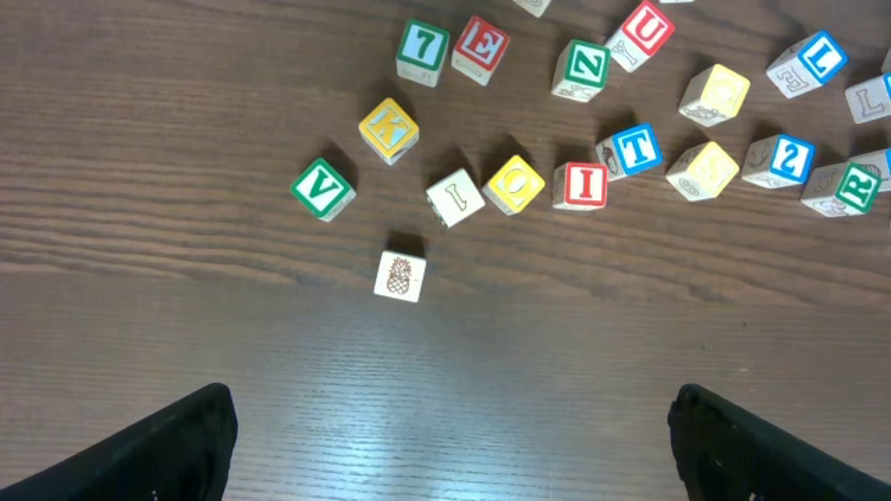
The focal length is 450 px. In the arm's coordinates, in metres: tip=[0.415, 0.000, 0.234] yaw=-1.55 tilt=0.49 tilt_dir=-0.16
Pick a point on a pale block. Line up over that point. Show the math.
Pale block: at (400, 270)
Where the gripper would land: (415, 305)
Error right in the picture ≈ -0.011 m
Error up in the picture ≈ 0.026 m
Picture right, in the arm's axes = (cos(yaw), sin(yaw)) = (cos(-1.55), sin(-1.55)) = (0.021, -1.000)
Picture up, in the arm's axes = (-sin(yaw), cos(yaw)) = (1.000, 0.021)
Move = error right × picture right + error up × picture up = -0.011 × (0.021, -1.000) + 0.026 × (1.000, 0.021) = (0.026, 0.012) m
New position = tip + move = (0.415, 0.000) + (0.026, 0.012) = (0.441, 0.012) m
Distance to move = √(0.026² + 0.012²) = 0.029 m
Lined up before the move (within 0.02 m)? 0.029 ≥ 0.02, so no
